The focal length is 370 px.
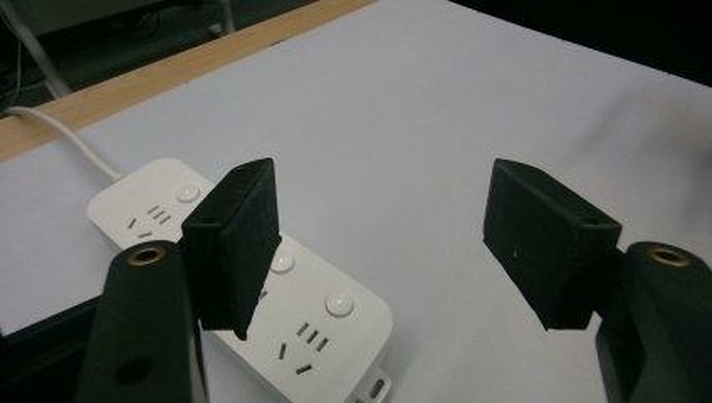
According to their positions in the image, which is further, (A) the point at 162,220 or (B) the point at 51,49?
(B) the point at 51,49

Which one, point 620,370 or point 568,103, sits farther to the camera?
point 568,103

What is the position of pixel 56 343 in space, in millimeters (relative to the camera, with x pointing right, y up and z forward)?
(-54, -26, 66)

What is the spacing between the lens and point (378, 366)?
19.4cm

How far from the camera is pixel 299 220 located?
0.883 feet

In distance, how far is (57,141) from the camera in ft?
1.04

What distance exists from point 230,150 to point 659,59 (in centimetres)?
60.9

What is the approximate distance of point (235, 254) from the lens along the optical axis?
81 mm

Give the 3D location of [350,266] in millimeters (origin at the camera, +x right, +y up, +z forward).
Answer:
(-4, -43, 245)

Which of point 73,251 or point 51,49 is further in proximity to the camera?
point 51,49

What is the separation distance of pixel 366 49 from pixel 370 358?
0.38 metres

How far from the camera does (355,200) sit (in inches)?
11.14

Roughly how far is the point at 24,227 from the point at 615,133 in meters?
0.50

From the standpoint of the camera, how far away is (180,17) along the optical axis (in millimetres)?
2054

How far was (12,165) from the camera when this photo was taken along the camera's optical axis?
0.970 ft

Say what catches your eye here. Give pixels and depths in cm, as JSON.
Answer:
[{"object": "strip", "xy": [319, 323], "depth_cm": 18.9}]

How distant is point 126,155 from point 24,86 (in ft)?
5.49

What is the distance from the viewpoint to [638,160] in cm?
32.6
